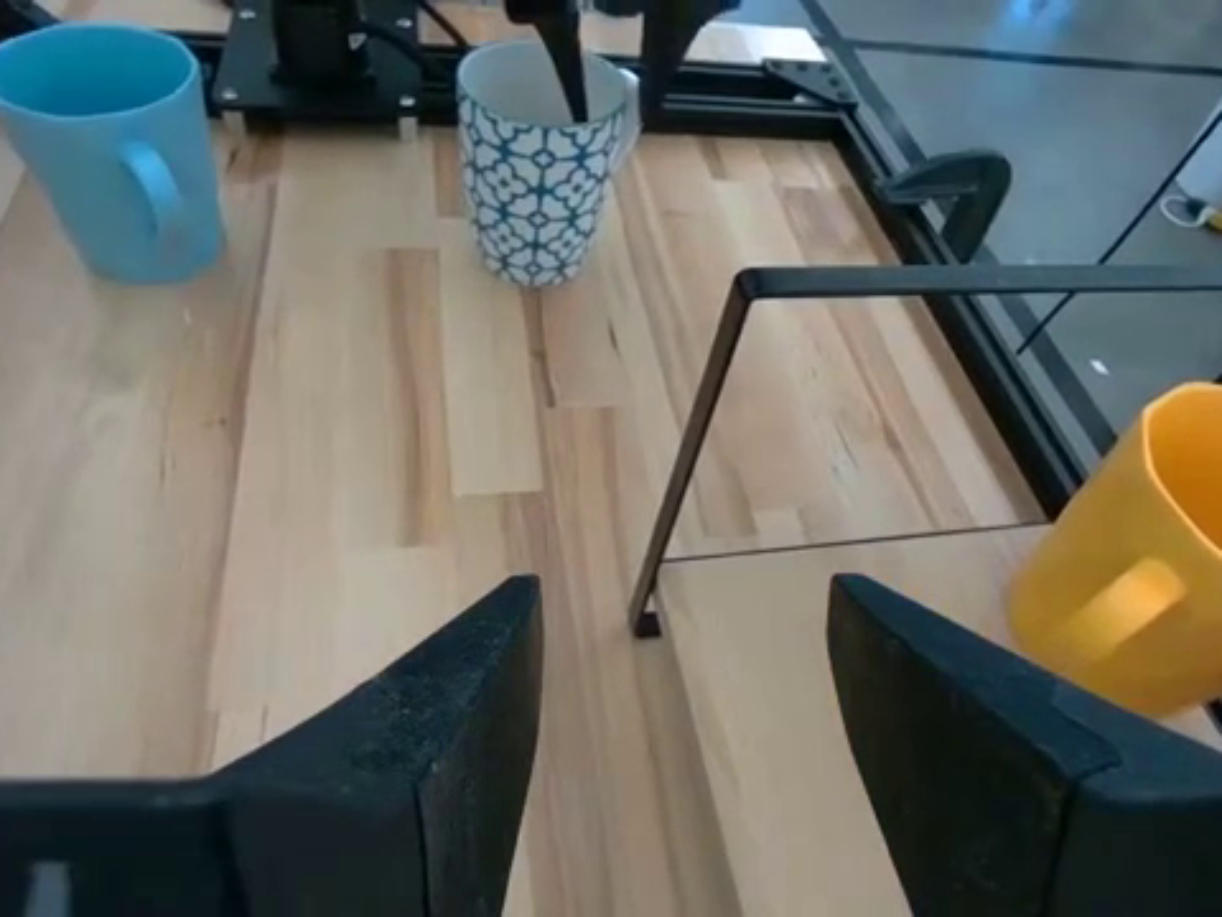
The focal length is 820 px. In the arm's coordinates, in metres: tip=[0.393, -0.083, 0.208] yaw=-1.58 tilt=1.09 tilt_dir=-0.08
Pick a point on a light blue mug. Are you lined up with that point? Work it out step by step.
Light blue mug: at (95, 90)
Going straight down, the gripper lands: below the image
Gap right in the image ≈ -0.260 m
Gap up in the image ≈ 0.346 m
Image right, in the arm's axes = (cos(yaw), sin(yaw)) = (cos(-1.58), sin(-1.58)) = (-0.009, -1.000)
Image up, in the arm's axes = (-sin(yaw), cos(yaw)) = (1.000, -0.009)
Move = gap right · image right + gap up · image up = -0.260 · (-0.009, -1.000) + 0.346 · (1.000, -0.009) = (0.348, 0.257) m
Goal = tip + move = (0.393, -0.083) + (0.348, 0.257) = (0.741, 0.174) m
Length of the move = √(0.348² + 0.257²) = 0.433 m
Lined up (within 0.02 m)? 0.433 ≥ 0.02, so no
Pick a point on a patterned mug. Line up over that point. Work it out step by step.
Patterned mug: at (540, 161)
Going straight down, the gripper lands: below the image
Gap right in the image ≈ -0.036 m
Gap up in the image ≈ 0.315 m
Image right, in the arm's axes = (cos(yaw), sin(yaw)) = (cos(-1.58), sin(-1.58)) = (-0.009, -1.000)
Image up, in the arm's axes = (-sin(yaw), cos(yaw)) = (1.000, -0.009)
Move = gap right · image right + gap up · image up = -0.036 · (-0.009, -1.000) + 0.315 · (1.000, -0.009) = (0.315, 0.033) m
Goal = tip + move = (0.393, -0.083) + (0.315, 0.033) = (0.708, -0.050) m
Length of the move = √(0.315² + 0.033²) = 0.317 m
Lined up before moving (within 0.02 m)? 0.317 ≥ 0.02, so no
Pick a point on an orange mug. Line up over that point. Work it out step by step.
Orange mug: at (1210, 597)
Going straight down, the gripper lands: below the image
Gap right in the image ≈ 0.169 m
Gap up in the image ≈ 0.067 m
Image right, in the arm's axes = (cos(yaw), sin(yaw)) = (cos(-1.58), sin(-1.58)) = (-0.009, -1.000)
Image up, in the arm's axes = (-sin(yaw), cos(yaw)) = (1.000, -0.009)
Move = gap right · image right + gap up · image up = 0.169 · (-0.009, -1.000) + 0.067 · (1.000, -0.009) = (0.065, -0.170) m
Goal = tip + move = (0.393, -0.083) + (0.065, -0.170) = (0.458, -0.253) m
Length of the move = √(0.065² + (-0.170)²) = 0.182 m
Lined up before moving (within 0.02 m)? 0.182 ≥ 0.02, so no
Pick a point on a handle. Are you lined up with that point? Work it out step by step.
Handle: at (1141, 594)
Going straight down, the gripper lands: below the image
Gap right in the image ≈ 0.150 m
Gap up in the image ≈ 0.068 m
Image right, in the arm's axes = (cos(yaw), sin(yaw)) = (cos(-1.58), sin(-1.58)) = (-0.009, -1.000)
Image up, in the arm's axes = (-sin(yaw), cos(yaw)) = (1.000, -0.009)
Move = gap right · image right + gap up · image up = 0.150 · (-0.009, -1.000) + 0.068 · (1.000, -0.009) = (0.067, -0.151) m
Goal = tip + move = (0.393, -0.083) + (0.067, -0.151) = (0.460, -0.234) m
Length of the move = √(0.067² + (-0.151)²) = 0.165 m
Lined up (within 0.02 m)? 0.165 ≥ 0.02, so no
